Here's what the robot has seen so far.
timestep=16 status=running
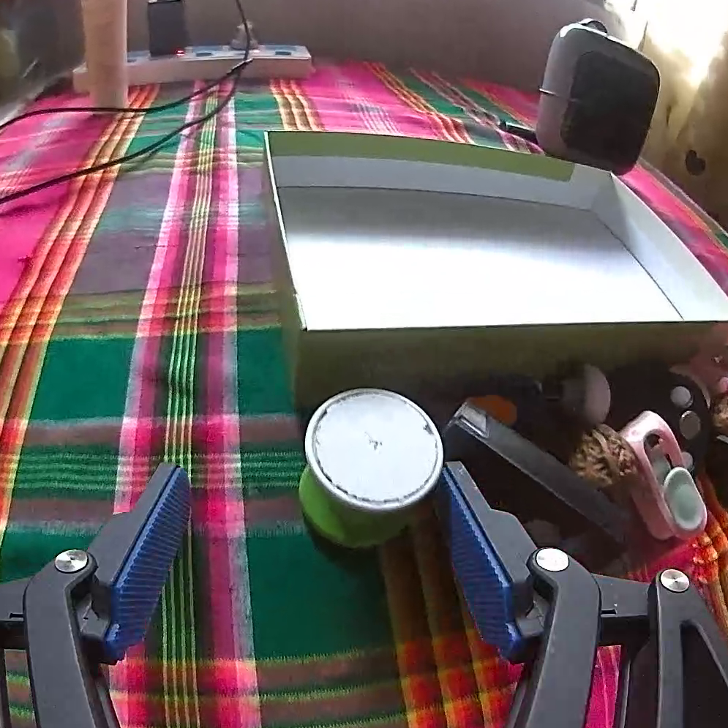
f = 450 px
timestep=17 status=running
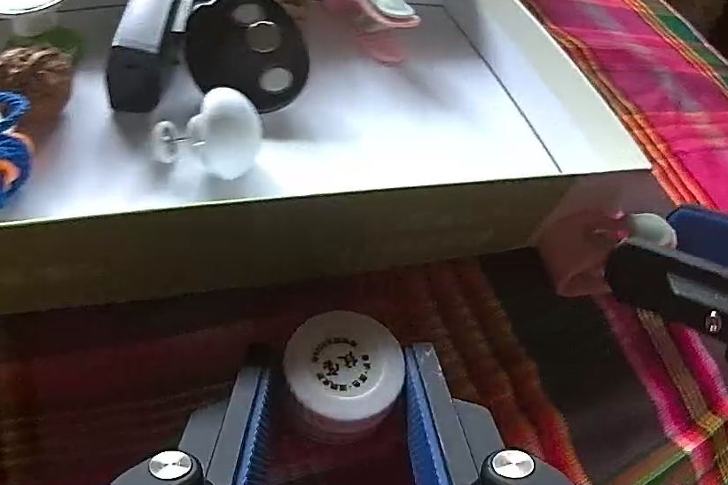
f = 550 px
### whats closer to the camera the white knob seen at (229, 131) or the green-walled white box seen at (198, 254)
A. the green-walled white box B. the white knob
A

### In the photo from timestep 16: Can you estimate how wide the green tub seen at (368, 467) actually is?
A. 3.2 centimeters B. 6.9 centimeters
A

